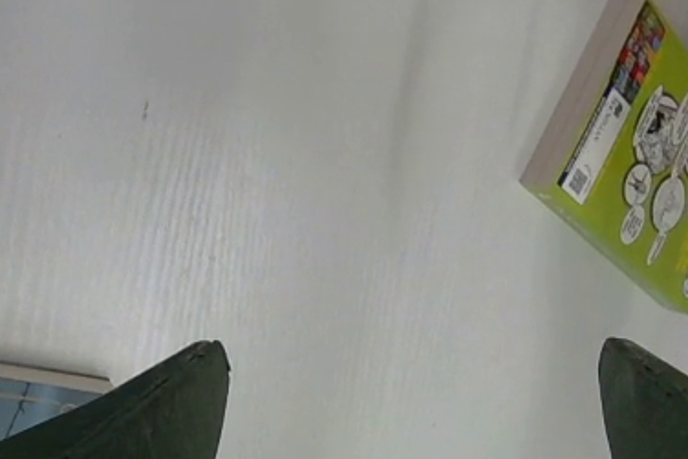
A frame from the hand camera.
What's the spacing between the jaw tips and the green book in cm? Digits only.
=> 33.8
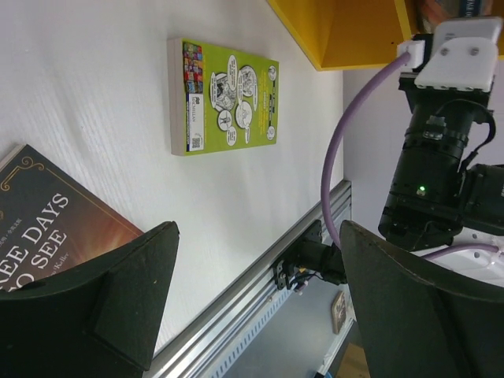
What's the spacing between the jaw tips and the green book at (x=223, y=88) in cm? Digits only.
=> 29.0
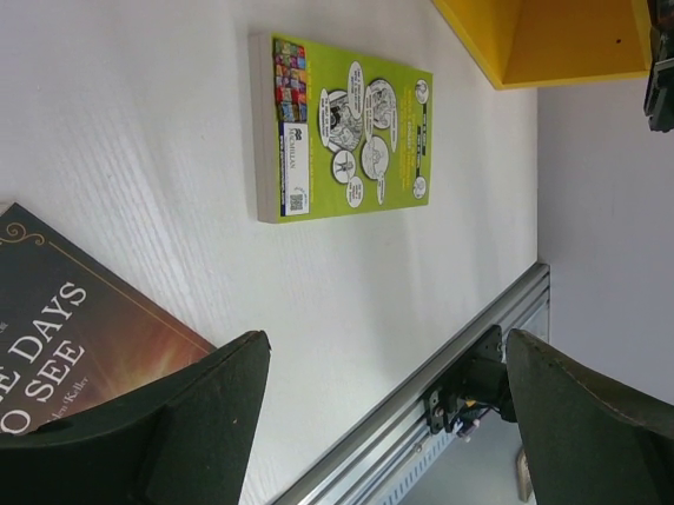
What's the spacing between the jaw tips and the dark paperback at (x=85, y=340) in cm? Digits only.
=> 20.7
